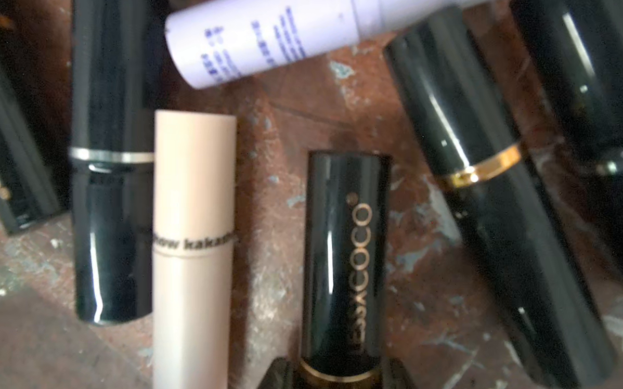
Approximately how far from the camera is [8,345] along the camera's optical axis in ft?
0.398

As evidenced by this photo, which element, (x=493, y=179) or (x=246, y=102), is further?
(x=246, y=102)

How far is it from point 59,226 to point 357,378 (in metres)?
0.096

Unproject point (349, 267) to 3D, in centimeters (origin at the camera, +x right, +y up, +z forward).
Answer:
(0.8, -1.4, 7.6)

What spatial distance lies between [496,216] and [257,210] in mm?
59

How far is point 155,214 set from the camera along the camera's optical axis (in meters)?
0.086

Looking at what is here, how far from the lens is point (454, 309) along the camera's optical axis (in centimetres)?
9.3

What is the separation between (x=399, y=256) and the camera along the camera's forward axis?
9.3 cm

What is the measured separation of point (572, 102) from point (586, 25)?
0.014m

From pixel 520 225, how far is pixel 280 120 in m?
0.061

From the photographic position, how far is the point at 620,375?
0.088m

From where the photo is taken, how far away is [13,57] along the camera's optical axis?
9.2cm

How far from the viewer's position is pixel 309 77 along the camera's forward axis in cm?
8.9

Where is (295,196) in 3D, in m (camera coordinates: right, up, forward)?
(-0.004, 0.000, 0.095)

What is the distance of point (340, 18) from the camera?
2.85 inches

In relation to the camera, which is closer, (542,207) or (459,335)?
(542,207)
